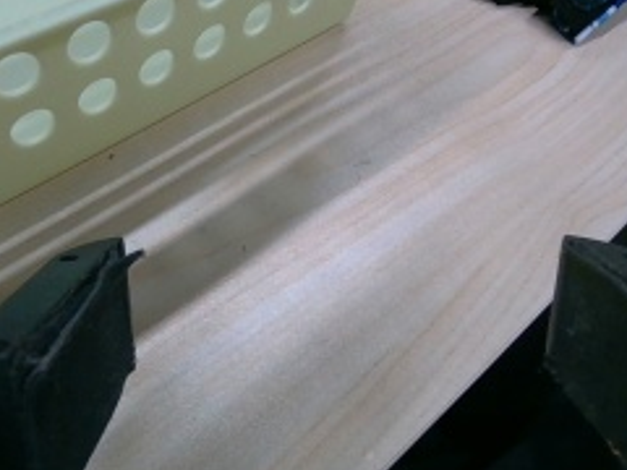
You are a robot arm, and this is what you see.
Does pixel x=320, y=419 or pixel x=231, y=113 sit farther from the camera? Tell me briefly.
Pixel x=231, y=113, I'd say.

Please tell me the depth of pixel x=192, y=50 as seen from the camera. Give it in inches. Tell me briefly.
5.1 inches from the camera.

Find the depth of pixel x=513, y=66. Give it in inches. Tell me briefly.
Close to 7.2 inches.

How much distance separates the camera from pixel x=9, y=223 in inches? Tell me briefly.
The depth is 4.8 inches.

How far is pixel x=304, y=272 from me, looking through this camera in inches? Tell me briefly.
5.2 inches or so.

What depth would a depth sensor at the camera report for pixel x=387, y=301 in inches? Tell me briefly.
5.3 inches, roughly.

